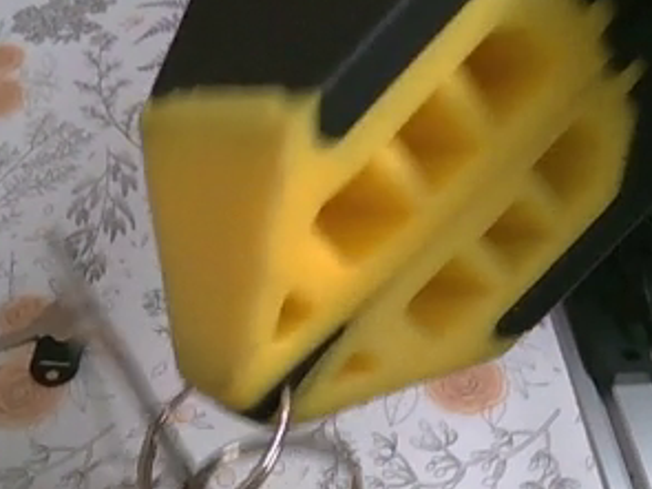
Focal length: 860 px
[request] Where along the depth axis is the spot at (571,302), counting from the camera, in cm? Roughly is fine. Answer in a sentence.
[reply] The spot at (571,302) lies at roughly 43 cm from the camera.
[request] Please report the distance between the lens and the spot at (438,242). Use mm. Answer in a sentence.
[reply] From where the picture was taken, the spot at (438,242) is about 105 mm away.
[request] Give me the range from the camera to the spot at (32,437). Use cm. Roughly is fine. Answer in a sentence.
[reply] The spot at (32,437) sits 37 cm from the camera.
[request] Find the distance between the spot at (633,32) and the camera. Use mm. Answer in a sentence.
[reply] Seen from the camera, the spot at (633,32) lies at a depth of 106 mm.
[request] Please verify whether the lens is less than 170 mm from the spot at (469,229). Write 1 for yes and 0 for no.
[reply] 1
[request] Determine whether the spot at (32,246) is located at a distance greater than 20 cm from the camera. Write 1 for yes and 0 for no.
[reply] 1
